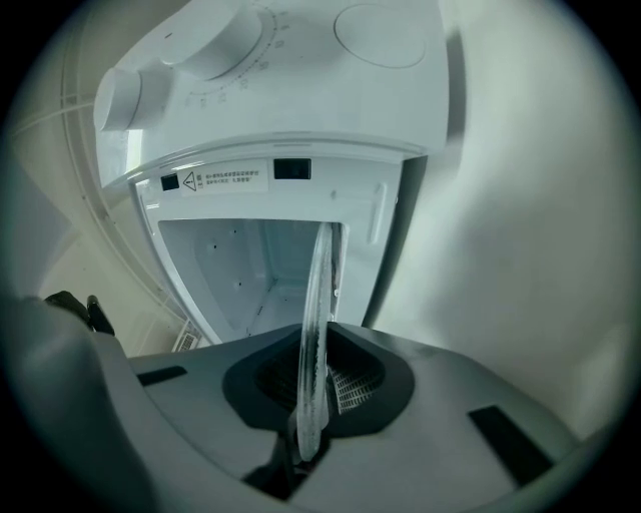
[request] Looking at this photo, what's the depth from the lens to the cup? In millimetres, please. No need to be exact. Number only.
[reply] not in the image
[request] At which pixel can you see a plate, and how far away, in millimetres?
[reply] <315, 321>, 97 mm
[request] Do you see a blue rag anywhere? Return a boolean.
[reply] false
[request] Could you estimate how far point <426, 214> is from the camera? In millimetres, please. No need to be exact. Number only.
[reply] 89
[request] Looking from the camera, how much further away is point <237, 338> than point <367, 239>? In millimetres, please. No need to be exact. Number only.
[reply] 146
